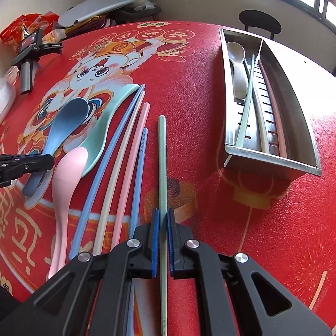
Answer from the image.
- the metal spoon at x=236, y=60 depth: 0.193 m
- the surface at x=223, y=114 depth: 0.168 m
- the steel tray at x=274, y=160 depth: 0.099 m
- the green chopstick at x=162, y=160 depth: 0.148 m
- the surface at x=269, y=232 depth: 0.115 m
